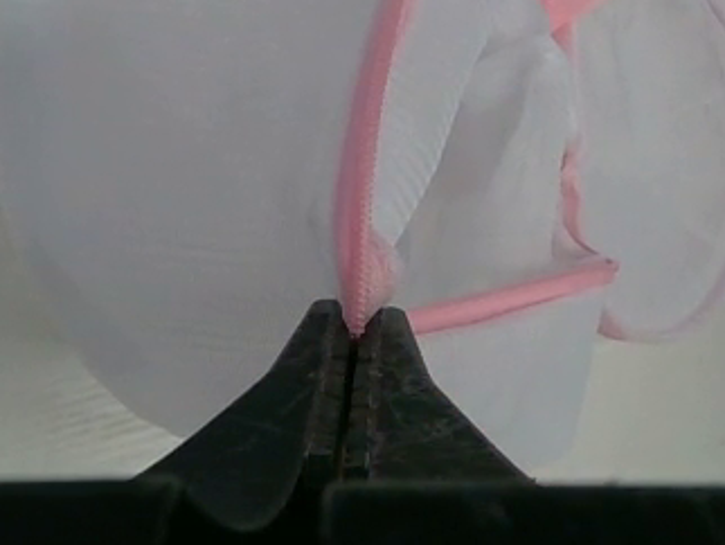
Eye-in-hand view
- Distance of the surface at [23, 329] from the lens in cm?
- 23.8 cm.
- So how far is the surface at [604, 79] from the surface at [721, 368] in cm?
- 15.8 cm.
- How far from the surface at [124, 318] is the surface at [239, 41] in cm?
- 8.1 cm.
